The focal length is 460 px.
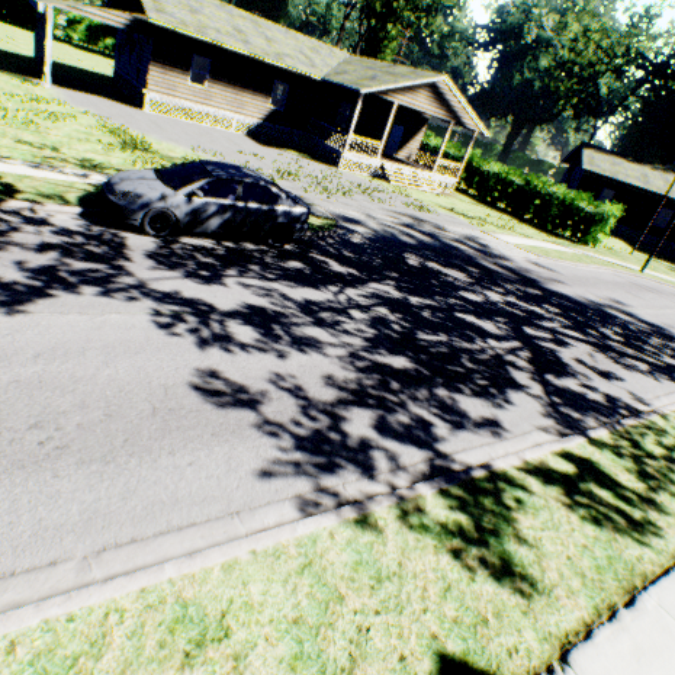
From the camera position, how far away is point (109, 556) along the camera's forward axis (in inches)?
162

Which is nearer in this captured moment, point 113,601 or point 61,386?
point 113,601

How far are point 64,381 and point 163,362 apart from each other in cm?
126

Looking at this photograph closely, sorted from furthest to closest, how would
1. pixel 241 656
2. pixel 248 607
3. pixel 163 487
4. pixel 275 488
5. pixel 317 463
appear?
pixel 317 463 > pixel 275 488 > pixel 163 487 > pixel 248 607 > pixel 241 656

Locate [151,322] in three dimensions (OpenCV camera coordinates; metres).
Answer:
(-2.94, -0.24, 7.34)

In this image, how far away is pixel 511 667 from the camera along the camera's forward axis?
4261 millimetres

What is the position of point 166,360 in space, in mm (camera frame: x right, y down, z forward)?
(-2438, 317, 6633)

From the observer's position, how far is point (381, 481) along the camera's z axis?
5908 millimetres

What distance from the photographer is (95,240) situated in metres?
9.30

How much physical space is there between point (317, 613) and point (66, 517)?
2.40 meters

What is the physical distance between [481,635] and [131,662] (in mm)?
2979

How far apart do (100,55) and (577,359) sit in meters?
57.1

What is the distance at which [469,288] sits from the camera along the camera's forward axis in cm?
1408

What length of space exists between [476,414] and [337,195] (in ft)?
49.0

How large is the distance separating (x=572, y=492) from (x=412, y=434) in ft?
7.66

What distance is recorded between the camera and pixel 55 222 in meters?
9.47

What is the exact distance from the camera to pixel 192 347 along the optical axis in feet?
23.3

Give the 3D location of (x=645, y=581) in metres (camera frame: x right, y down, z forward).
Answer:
(3.61, 2.84, 5.65)

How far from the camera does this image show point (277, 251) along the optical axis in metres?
11.9

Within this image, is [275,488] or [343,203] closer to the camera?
[275,488]

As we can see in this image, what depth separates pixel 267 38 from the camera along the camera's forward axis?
2752 centimetres

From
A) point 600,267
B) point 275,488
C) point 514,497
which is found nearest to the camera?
point 275,488
